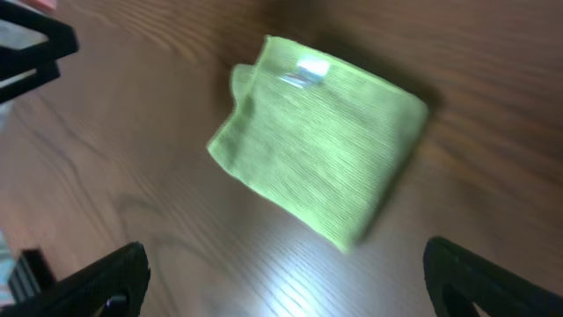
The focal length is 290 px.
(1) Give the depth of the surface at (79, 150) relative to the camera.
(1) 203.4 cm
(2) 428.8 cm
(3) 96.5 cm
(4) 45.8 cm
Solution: (4)
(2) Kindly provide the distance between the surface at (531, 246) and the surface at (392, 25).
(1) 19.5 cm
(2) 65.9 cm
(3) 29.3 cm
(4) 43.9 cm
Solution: (1)
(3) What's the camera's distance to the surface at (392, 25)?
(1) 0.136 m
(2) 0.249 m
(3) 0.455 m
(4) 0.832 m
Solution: (2)
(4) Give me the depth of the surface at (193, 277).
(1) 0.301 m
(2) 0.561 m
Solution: (1)
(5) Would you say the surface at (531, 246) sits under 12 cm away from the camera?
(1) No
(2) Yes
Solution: (1)
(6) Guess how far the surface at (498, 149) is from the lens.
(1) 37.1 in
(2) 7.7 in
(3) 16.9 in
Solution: (2)
